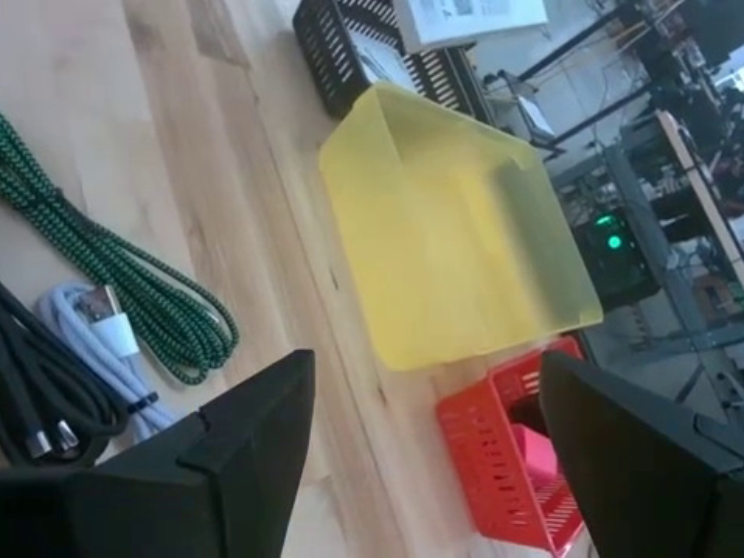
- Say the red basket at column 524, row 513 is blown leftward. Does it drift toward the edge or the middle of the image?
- The middle.
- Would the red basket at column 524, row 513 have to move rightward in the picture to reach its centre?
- No.
